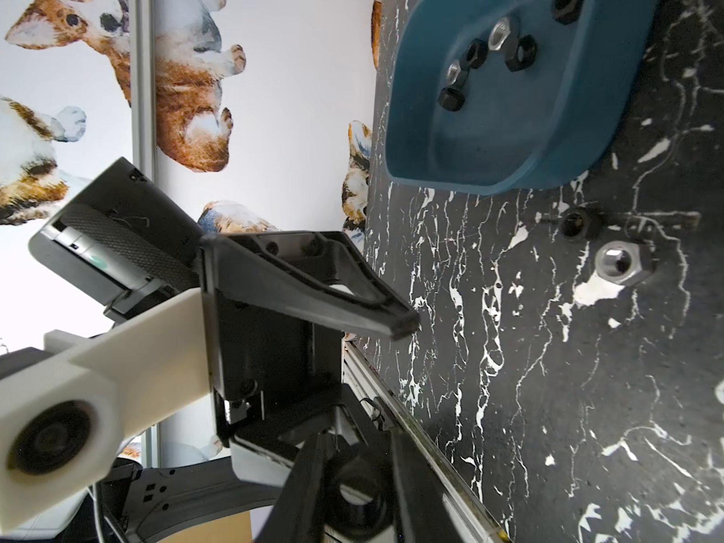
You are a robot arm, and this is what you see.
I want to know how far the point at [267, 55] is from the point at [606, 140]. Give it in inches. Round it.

25in

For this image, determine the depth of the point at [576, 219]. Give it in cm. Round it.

21cm

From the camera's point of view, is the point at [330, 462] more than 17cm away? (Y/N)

N

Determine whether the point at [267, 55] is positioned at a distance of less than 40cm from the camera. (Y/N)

N

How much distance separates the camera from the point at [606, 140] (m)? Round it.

0.19m

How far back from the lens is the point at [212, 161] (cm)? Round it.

60cm

